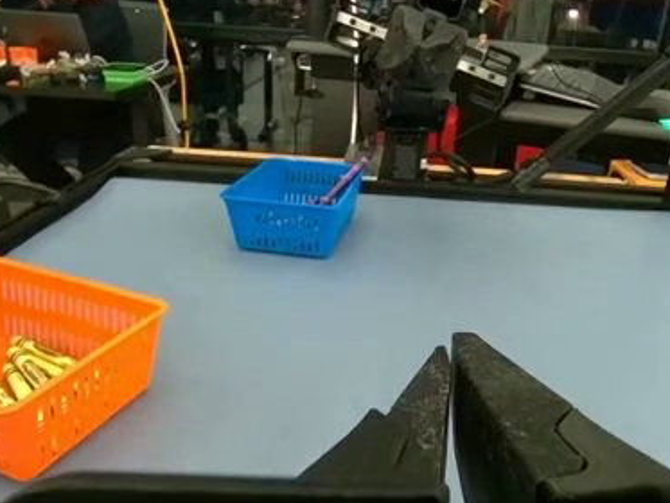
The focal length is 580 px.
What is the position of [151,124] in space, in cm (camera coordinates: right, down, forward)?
(-69.0, -48.0, 227.4)

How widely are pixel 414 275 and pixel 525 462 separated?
47.3cm

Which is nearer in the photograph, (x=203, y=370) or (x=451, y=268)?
(x=203, y=370)

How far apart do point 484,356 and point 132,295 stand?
306 millimetres

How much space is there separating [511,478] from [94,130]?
2.614 metres

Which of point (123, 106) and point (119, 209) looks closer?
point (119, 209)

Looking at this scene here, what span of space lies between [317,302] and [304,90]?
2.615 ft

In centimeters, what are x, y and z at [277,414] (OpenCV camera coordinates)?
(-3.3, 9.7, 34.8)

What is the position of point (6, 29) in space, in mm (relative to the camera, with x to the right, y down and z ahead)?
(-1184, -803, 2204)

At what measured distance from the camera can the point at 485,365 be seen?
0.087 m

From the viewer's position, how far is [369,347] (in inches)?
16.41

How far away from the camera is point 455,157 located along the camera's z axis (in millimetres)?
791

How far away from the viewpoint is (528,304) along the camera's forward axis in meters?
0.484

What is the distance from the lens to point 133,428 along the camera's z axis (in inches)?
13.19

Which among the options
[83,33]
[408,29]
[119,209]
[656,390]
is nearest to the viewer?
[656,390]

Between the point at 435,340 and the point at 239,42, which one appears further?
the point at 239,42

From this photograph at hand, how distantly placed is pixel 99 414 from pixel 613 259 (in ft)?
1.601

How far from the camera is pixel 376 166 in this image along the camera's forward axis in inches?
30.55

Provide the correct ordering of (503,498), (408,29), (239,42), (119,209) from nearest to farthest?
(503,498) → (408,29) → (119,209) → (239,42)

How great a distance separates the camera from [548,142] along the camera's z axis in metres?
1.000

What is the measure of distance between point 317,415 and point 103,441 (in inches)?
4.64

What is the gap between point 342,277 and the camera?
1.712ft

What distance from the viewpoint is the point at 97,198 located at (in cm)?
68.6
